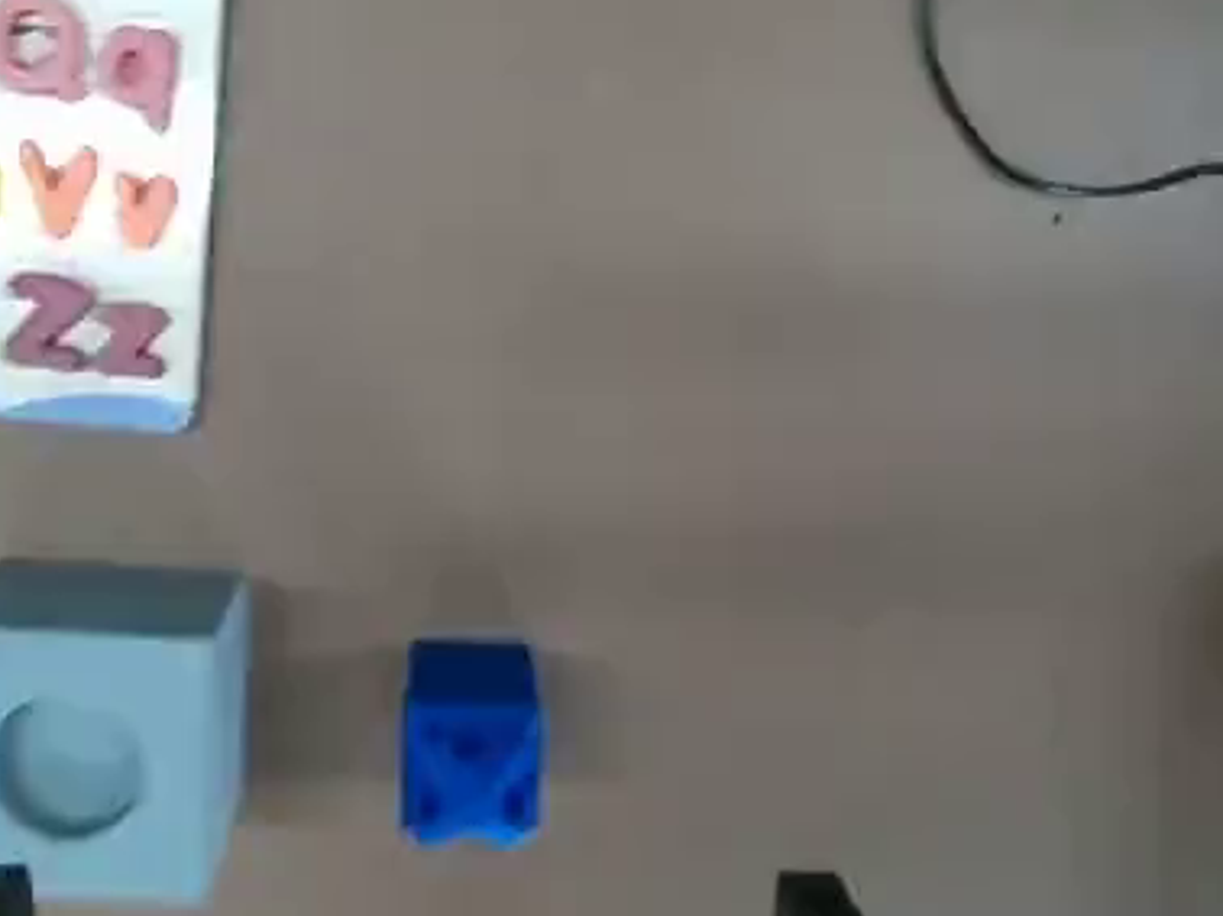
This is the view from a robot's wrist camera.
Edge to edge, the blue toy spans 4.7 centimeters.
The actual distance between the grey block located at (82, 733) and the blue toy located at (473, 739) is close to 12.5 centimeters.
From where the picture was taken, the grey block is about 40.0 centimeters away.
